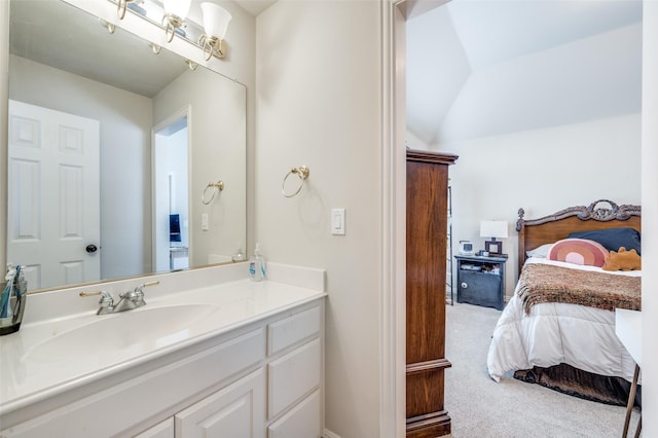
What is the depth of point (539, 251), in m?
3.551
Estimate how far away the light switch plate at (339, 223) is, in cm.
132.9
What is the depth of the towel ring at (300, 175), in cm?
145.8
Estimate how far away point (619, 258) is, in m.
2.738
